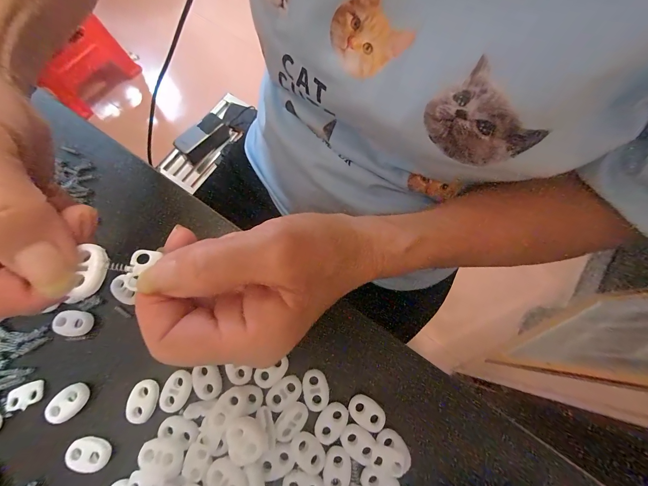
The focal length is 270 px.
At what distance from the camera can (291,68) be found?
20.2 cm

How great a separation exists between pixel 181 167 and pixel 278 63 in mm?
605

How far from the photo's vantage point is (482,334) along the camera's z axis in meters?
1.016

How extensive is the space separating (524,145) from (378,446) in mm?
183

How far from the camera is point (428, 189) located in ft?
0.765

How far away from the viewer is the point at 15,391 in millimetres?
163

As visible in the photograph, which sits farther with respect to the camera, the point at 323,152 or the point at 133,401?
the point at 323,152

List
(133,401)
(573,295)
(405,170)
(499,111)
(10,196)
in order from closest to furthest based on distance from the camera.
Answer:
(10,196) → (499,111) → (133,401) → (405,170) → (573,295)

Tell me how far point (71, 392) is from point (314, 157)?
0.238 meters

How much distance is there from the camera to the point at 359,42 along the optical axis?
16.3 cm

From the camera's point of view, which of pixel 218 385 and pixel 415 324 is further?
pixel 415 324

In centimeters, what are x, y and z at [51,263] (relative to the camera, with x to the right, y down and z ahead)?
(-10.3, 0.8, 10.3)

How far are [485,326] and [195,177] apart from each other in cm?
110.3

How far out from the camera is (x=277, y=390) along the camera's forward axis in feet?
0.532

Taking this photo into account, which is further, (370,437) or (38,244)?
(370,437)

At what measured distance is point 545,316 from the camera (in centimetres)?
88.0

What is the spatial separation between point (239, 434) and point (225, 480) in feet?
0.080

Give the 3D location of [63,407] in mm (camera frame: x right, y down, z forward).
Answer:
(-151, 95, 158)

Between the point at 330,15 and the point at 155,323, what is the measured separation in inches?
7.31

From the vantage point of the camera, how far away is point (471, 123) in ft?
0.492

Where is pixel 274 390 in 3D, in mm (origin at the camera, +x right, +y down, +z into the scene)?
(-30, 88, 163)

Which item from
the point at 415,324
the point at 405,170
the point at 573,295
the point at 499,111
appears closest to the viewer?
the point at 499,111

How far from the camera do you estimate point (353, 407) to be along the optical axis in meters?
0.160
